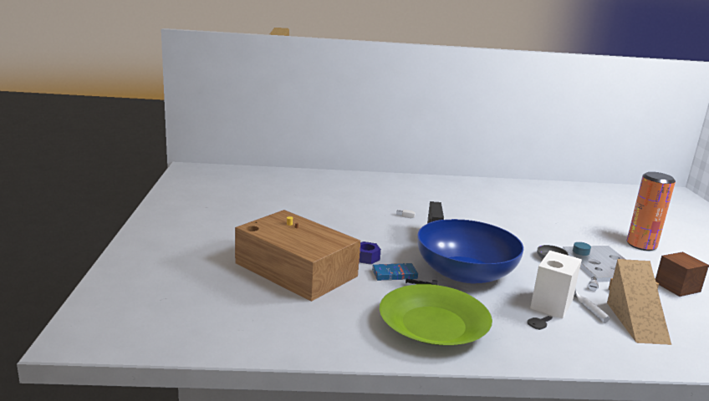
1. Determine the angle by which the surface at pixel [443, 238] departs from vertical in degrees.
37
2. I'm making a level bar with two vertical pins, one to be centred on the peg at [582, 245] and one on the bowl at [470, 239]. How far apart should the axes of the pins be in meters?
0.225
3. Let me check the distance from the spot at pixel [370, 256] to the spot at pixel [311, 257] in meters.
0.148
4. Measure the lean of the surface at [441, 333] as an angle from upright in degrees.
90
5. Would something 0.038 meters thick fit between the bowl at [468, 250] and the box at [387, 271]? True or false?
false
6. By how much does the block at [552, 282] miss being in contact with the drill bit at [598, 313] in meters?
0.005
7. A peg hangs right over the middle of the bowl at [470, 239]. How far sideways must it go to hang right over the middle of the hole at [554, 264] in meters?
0.141
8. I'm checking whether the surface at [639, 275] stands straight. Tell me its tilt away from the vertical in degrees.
55
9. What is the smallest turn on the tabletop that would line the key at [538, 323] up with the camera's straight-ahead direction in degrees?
53
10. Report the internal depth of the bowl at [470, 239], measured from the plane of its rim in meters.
0.052
